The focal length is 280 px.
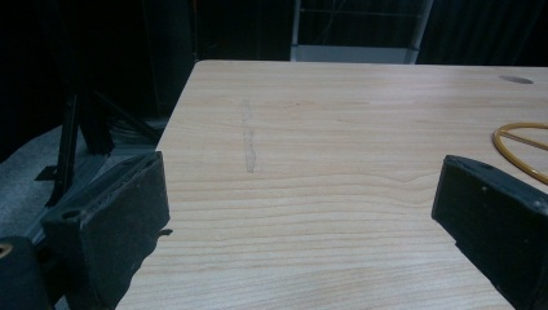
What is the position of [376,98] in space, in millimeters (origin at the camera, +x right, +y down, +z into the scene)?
(137, -76, 374)

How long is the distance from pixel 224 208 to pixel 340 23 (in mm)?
1767

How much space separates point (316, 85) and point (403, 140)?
6.63 inches

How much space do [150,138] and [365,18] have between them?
4.637 feet

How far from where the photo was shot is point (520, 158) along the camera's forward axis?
0.259 meters

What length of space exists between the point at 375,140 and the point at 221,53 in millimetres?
1742

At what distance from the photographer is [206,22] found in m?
1.789

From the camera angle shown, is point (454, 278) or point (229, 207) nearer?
point (454, 278)

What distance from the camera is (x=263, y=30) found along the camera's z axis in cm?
155.1

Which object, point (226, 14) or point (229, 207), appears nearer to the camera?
point (229, 207)

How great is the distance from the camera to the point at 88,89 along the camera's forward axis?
1136 mm

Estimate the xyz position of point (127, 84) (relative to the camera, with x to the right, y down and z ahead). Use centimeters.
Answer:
(-67.4, -32.5, 128.1)

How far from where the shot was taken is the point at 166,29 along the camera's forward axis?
126.0 cm

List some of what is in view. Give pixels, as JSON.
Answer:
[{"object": "gold ring", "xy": [526, 151]}]

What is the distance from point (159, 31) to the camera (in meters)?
1.254

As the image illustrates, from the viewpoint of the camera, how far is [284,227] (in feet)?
0.578

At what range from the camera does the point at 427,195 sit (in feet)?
0.680

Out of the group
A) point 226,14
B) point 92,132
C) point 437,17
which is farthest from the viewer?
point 437,17
